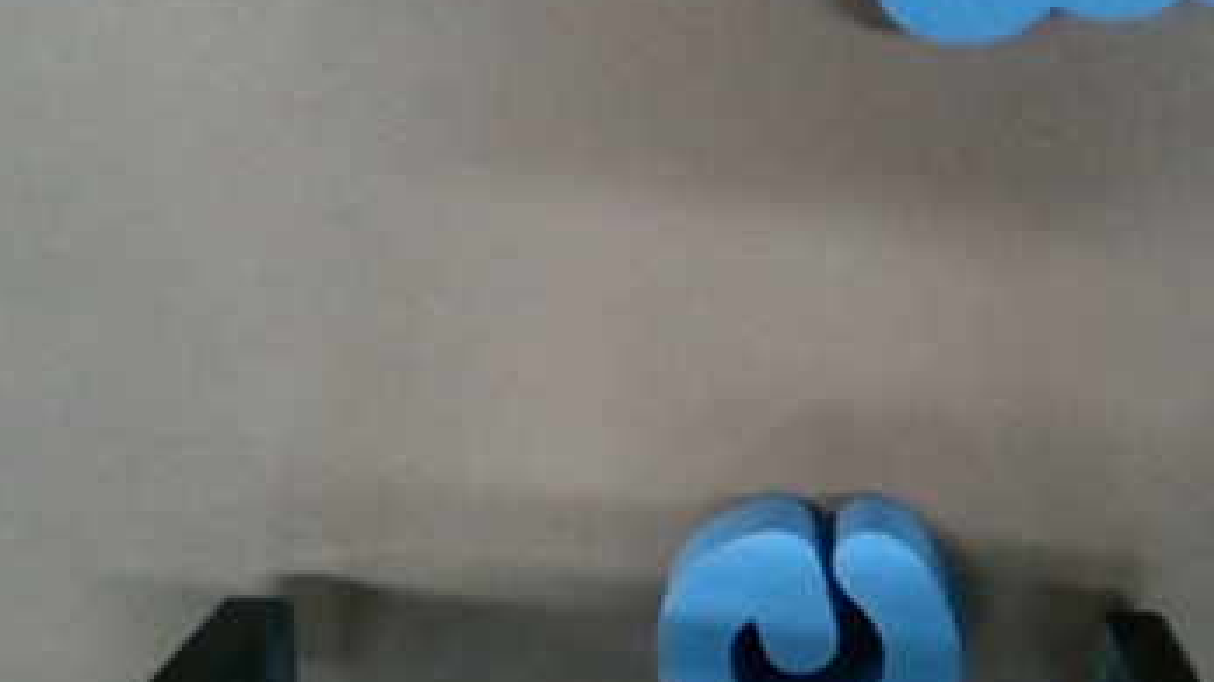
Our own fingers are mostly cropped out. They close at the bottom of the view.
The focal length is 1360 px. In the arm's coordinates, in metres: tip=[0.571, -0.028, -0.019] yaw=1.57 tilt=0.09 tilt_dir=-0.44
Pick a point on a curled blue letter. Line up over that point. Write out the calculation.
Curled blue letter: at (813, 645)
Going straight down, the gripper lands at: (695, 674)
Error right in the picture ~ 0.015 m
Error up in the picture ~ 0.016 m
Picture right, in the arm's axes = (cos(yaw), sin(yaw)) = (cos(1.57), sin(1.57)) = (0.001, 1.000)
Picture up, in the arm's axes = (-sin(yaw), cos(yaw)) = (-1.000, 0.001)
Move = error right * picture right + error up * picture up = 0.015 * (0.001, 1.000) + 0.016 * (-1.000, 0.001) = (-0.016, 0.015) m
Goal = tip + move = (0.571, -0.028) + (-0.016, 0.015) = (0.555, -0.013) m
Distance to move = sqrt((-0.016)**2 + 0.015**2) = 0.022 m
Lined up before the move (within 0.02 m)? 0.022 >= 0.02, so no
